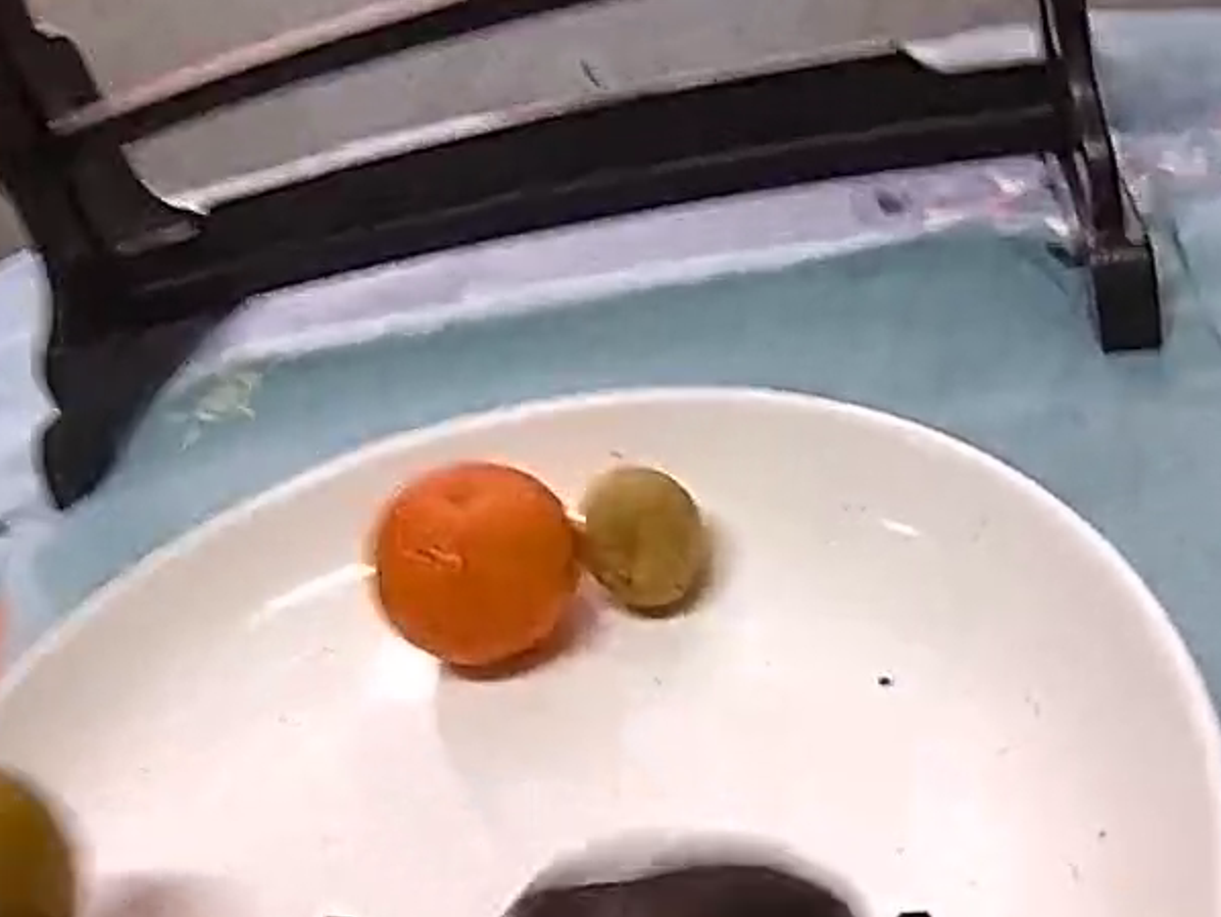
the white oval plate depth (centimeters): 22.5
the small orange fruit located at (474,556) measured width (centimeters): 4.3
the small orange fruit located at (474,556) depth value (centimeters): 25.2
